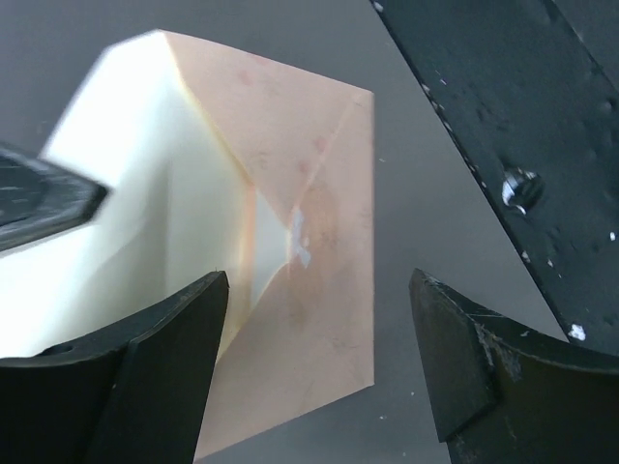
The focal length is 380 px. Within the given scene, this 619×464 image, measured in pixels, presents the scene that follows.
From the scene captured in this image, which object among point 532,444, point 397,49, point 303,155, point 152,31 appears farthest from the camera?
point 152,31

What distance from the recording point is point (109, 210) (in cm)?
11.7

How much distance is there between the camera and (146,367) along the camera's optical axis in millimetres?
81

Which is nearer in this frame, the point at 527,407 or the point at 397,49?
the point at 527,407

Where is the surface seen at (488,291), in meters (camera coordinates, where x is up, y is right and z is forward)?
(-0.028, 0.083, 0.180)

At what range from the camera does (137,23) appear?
0.293m

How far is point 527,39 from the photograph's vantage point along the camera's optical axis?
0.540ft

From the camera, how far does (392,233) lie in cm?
20.2

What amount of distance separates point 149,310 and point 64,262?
1.40 inches

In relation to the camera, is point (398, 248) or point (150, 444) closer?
point (150, 444)

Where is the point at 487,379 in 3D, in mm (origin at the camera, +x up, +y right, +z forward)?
(-31, 37, 80)

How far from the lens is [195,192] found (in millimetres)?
137

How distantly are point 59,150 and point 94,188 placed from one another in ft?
0.070

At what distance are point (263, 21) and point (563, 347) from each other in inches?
9.44

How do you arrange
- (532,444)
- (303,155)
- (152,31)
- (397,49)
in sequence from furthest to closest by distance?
(152,31), (397,49), (303,155), (532,444)

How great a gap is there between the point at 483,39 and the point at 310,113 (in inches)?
3.45

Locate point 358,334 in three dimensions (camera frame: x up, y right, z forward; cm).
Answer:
(-5.4, 2.3, 20.0)

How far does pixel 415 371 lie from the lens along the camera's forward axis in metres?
0.198

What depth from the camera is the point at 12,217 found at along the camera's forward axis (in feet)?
0.354

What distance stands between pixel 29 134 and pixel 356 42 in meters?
0.354

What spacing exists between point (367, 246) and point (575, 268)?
9.5cm

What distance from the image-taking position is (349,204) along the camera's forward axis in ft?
0.620

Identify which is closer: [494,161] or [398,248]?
[494,161]
